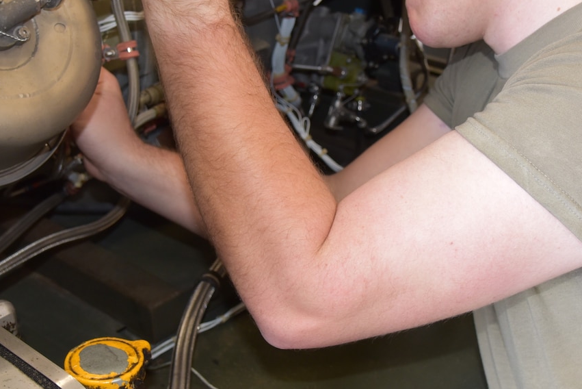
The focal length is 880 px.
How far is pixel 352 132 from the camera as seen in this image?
1.65 m

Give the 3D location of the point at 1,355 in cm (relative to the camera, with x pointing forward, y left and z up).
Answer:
(81, 27, -15)

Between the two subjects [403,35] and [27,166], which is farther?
[403,35]

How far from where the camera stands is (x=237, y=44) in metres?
0.84

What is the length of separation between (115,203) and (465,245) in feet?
2.77

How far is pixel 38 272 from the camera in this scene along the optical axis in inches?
54.0

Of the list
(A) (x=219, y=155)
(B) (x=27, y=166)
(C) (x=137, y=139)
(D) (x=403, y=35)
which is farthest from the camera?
(D) (x=403, y=35)

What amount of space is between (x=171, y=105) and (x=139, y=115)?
1.30 feet

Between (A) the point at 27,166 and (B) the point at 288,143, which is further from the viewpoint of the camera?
(A) the point at 27,166

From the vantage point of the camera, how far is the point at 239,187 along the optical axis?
30.4 inches

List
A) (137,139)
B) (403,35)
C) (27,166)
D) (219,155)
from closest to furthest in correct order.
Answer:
(219,155), (27,166), (137,139), (403,35)

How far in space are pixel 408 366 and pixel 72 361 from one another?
1.65 feet

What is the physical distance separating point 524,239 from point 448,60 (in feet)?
2.21

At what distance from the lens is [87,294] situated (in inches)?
51.5

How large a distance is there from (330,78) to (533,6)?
62 centimetres

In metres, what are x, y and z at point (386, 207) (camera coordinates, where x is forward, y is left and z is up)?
(0.73, -0.08, -0.01)

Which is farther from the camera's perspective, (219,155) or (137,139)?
(137,139)

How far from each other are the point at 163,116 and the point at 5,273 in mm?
317

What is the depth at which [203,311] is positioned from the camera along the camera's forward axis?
3.97 ft

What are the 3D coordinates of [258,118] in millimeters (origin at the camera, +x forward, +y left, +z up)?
(804, 29, 70)

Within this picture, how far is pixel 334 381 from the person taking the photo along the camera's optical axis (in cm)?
121

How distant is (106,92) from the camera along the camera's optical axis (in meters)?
1.12

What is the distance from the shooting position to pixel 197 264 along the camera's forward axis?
139 centimetres
